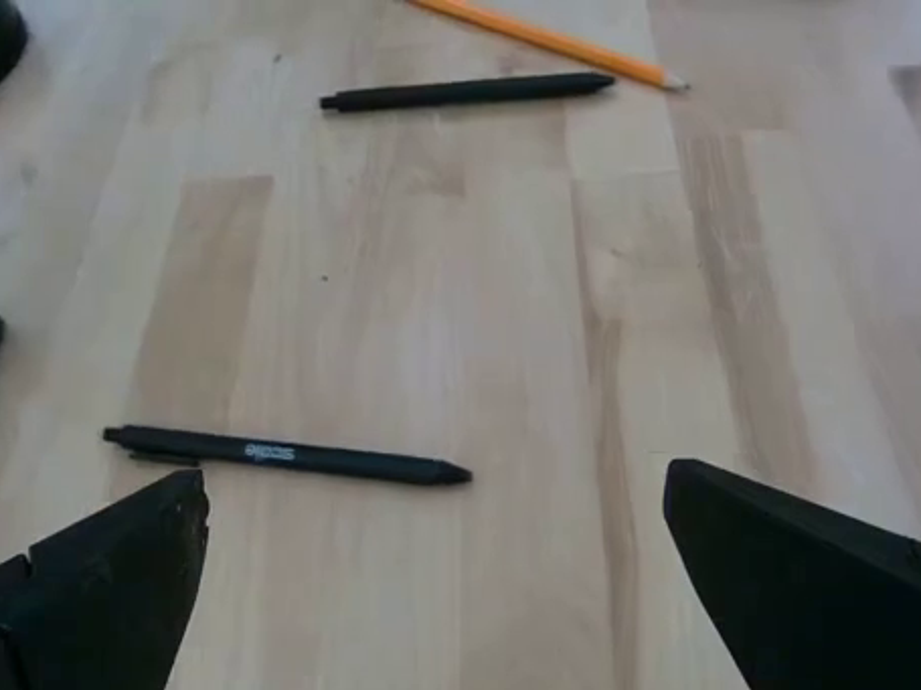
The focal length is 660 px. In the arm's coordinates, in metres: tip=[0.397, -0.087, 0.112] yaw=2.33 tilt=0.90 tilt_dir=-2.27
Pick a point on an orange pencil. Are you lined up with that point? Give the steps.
Orange pencil: at (604, 59)
Spot straight below the gripper: (458, 619)
Gap right in the picture ~ 0.088 m
Gap up in the picture ~ 0.256 m
Picture right, in the arm's axes = (cos(yaw), sin(yaw)) = (cos(2.33), sin(2.33)) = (-0.688, 0.725)
Picture up, in the arm's axes = (-sin(yaw), cos(yaw)) = (-0.725, -0.688)
Move = gap right * picture right + gap up * picture up = 0.088 * (-0.688, 0.725) + 0.256 * (-0.725, -0.688) = (-0.246, -0.112) m
Target = tip + move = (0.397, -0.087) + (-0.246, -0.112) = (0.151, -0.199) m
Length of the move = sqrt((-0.246)**2 + (-0.112)**2) = 0.270 m
Lined up (within 0.02 m)? 0.270 >= 0.02, so no
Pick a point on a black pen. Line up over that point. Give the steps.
Black pen: at (169, 446)
Spot straight below the gripper: (458, 619)
Gap right in the picture ~ -0.107 m
Gap up in the picture ~ 0.066 m
Picture right, in the arm's axes = (cos(yaw), sin(yaw)) = (cos(2.33), sin(2.33)) = (-0.688, 0.725)
Picture up, in the arm's axes = (-sin(yaw), cos(yaw)) = (-0.725, -0.688)
Move = gap right * picture right + gap up * picture up = -0.107 * (-0.688, 0.725) + 0.066 * (-0.725, -0.688) = (0.026, -0.123) m
Target = tip + move = (0.397, -0.087) + (0.026, -0.123) = (0.423, -0.210) m
Length of the move = sqrt(0.026**2 + (-0.123)**2) = 0.126 m
Lined up before moving (within 0.02 m)? 0.126 >= 0.02, so no
